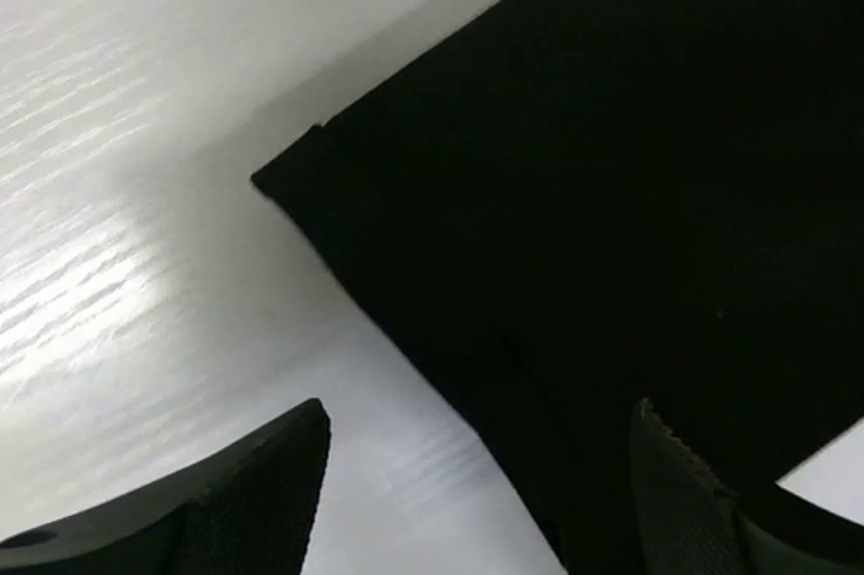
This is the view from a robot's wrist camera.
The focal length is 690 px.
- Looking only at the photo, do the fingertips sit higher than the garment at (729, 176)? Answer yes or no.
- no
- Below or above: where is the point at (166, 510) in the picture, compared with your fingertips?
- below
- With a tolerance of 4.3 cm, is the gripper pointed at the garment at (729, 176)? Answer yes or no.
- no
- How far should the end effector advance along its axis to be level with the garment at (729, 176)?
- 85 mm
